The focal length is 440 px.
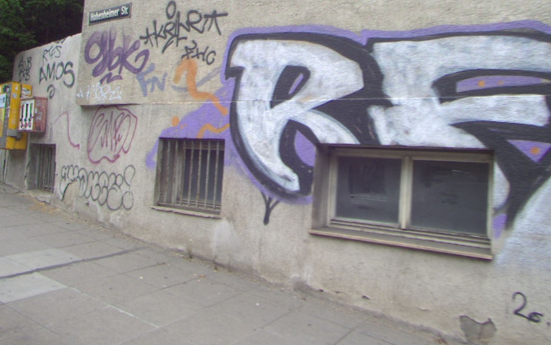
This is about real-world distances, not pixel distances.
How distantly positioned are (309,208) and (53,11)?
607cm

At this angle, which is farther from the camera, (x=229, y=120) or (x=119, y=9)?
(x=119, y=9)

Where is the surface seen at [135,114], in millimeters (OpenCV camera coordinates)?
(-1687, -676, 5320)

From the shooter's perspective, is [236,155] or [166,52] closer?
[236,155]

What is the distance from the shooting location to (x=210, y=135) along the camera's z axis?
4683mm

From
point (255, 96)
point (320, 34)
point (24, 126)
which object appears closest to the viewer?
point (320, 34)

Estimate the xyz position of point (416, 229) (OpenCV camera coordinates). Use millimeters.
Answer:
(1239, 477, 3919)

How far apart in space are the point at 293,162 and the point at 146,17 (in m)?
2.70

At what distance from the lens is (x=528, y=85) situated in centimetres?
320

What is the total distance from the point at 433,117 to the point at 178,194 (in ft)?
10.1

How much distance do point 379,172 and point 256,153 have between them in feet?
3.94

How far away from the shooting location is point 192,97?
16.1ft

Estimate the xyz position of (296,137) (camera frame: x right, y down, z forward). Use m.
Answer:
(0.19, -0.31, 4.10)

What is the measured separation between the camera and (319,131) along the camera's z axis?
13.2 ft

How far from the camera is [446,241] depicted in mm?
3736

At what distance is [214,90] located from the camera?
15.5 feet

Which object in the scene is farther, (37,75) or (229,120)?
(37,75)

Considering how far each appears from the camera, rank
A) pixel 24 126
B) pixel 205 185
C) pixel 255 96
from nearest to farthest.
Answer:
pixel 255 96 < pixel 205 185 < pixel 24 126

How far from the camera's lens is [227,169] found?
14.9 ft

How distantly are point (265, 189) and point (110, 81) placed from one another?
267 centimetres

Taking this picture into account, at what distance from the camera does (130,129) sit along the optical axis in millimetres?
5397

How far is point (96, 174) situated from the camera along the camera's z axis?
18.8ft

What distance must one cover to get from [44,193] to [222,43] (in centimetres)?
409
